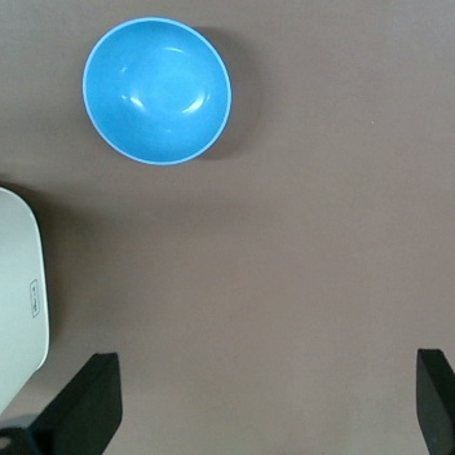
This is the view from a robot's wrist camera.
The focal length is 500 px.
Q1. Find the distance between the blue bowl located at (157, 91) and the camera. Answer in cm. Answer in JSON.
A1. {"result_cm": 49.7}

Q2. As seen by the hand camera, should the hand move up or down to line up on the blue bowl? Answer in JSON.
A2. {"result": "up"}

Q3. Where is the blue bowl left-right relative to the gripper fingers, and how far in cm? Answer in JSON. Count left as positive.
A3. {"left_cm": 13.5}

